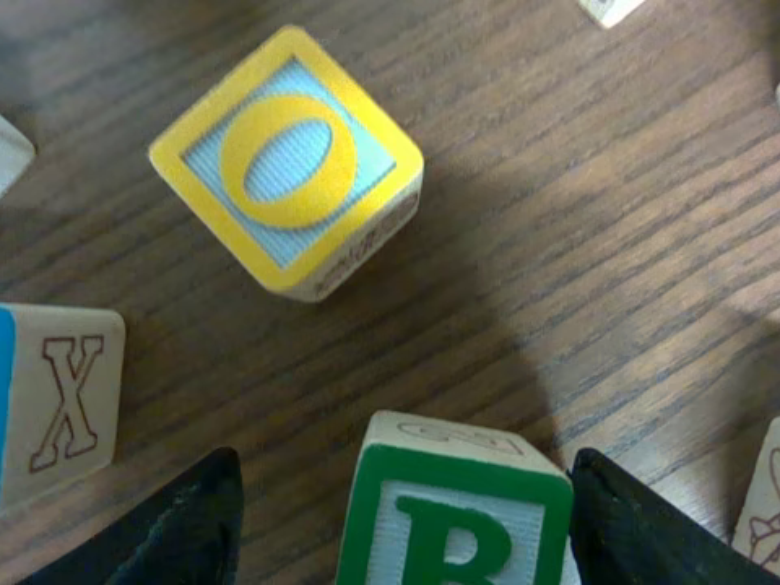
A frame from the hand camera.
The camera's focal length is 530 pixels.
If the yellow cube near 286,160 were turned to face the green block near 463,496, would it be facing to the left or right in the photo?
Right

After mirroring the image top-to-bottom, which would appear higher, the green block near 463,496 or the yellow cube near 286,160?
The green block

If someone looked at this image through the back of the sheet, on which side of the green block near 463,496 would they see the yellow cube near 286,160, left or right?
Right

